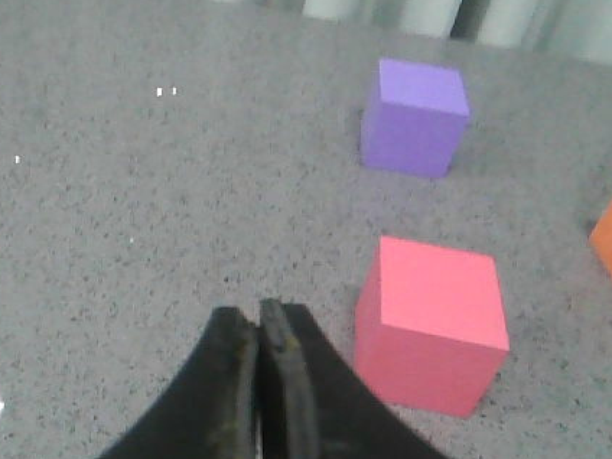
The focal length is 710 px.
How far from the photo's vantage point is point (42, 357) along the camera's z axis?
1.152 feet

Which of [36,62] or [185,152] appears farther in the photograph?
[36,62]

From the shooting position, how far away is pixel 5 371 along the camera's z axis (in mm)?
341

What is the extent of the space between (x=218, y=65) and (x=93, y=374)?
30.9 cm

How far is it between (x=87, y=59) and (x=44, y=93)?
0.057 metres

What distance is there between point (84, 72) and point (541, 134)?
14.45 inches

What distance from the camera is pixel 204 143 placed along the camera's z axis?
0.498 meters

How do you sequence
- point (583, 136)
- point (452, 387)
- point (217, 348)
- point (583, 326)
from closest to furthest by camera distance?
point (217, 348) → point (452, 387) → point (583, 326) → point (583, 136)

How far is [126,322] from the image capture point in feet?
1.233

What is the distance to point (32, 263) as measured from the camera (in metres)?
0.392

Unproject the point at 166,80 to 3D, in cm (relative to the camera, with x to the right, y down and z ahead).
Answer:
(-11.0, -11.8, 54.9)

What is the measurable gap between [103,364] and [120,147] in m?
0.176

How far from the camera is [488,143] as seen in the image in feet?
1.841

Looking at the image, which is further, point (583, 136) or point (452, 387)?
point (583, 136)

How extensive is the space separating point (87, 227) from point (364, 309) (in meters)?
0.172

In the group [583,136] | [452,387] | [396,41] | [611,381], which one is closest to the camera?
[452,387]

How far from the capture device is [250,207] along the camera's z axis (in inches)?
18.04

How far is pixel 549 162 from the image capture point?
1.823ft

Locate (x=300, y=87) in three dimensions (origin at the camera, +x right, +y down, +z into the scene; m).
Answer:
(-0.004, -0.116, 0.574)

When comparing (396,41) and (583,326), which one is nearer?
(583,326)

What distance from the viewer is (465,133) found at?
0.566m

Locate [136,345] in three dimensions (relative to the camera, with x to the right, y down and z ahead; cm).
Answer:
(-8.8, 6.0, 36.7)

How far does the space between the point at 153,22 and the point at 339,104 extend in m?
0.188
